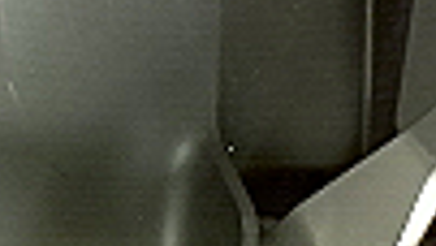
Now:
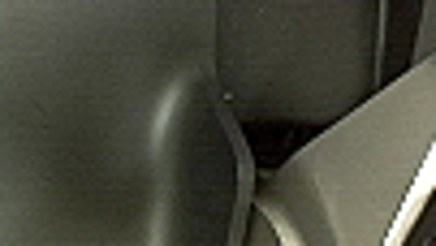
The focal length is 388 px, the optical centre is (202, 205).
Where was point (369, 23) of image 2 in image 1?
[356, 79]
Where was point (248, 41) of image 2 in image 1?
[247, 101]
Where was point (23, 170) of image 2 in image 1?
[51, 229]
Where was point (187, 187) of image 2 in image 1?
[196, 238]
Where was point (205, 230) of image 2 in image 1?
out of view
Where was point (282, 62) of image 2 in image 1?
[278, 118]
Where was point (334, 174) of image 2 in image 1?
[328, 227]
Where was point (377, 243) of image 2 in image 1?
out of view
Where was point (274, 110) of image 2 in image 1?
[272, 160]
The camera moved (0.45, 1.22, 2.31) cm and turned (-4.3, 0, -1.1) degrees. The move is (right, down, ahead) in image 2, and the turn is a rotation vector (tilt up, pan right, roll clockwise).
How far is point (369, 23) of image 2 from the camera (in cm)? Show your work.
In image 1: (356, 79)
Lens distortion: small
Without the rotation = (356, 79) rotated by (4.3, 0, 1.1) degrees = (363, 49)
Shift in y = 49 − 23 = 26 px
Pixels from centre = 49 − 205 = -156 px
Depth = (focal length × move down − pixels from centre × move ahead) ÷ shift = (388 × 1.22 − (-156) × 2.31) ÷ 26 = (473.36 − (-360.36)) ÷ 26 = 833.72 ÷ 26 = 32.1 cm
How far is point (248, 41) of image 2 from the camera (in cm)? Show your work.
In image 1: (247, 101)
Lens distortion: small
Without the rotation = (247, 101) rotated by (4.3, 0, 1.1) degrees = (250, 70)
Shift in y = 70 − 41 = 29 px
Pixels from centre = 70 − 205 = -135 px
Depth = (focal length × move down − pixels from centre × move ahead) ÷ shift = (388 × 1.22 − (-135) × 2.31) ÷ 29 = (473.36 − (-311.85)) ÷ 29 = 785.21 ÷ 29 = 27.1 cm
